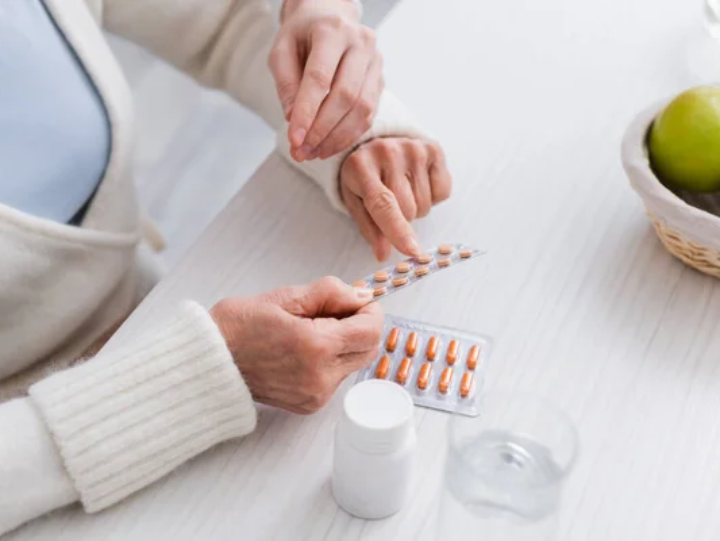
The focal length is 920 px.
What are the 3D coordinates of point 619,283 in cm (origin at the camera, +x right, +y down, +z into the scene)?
(21, 1, 76)

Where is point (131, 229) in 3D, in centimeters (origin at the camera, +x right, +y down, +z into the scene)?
(-23, -4, 91)

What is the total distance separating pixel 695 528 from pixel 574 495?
0.26ft

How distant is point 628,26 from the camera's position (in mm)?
984

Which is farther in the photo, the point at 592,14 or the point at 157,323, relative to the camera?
the point at 592,14

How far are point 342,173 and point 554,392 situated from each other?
0.26 meters

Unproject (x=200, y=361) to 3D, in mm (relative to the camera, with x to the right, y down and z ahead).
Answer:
(-107, 61, 619)

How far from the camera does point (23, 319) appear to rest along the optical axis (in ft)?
2.59

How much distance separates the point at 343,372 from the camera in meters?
0.66

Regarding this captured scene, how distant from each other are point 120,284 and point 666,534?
55 centimetres

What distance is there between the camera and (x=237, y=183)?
157cm

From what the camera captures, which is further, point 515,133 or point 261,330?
point 515,133

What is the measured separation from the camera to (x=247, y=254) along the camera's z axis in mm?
770

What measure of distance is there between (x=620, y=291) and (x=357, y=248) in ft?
0.72

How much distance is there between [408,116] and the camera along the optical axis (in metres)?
0.83

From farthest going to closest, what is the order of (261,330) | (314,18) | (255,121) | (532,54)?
1. (255,121)
2. (532,54)
3. (314,18)
4. (261,330)

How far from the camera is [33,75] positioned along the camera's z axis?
80 centimetres

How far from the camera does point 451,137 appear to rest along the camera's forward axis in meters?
0.87

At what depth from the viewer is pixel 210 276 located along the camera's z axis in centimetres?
75

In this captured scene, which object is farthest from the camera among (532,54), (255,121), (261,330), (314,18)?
(255,121)

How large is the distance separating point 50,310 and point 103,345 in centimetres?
7

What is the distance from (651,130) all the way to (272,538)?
441mm

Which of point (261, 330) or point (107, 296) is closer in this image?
point (261, 330)
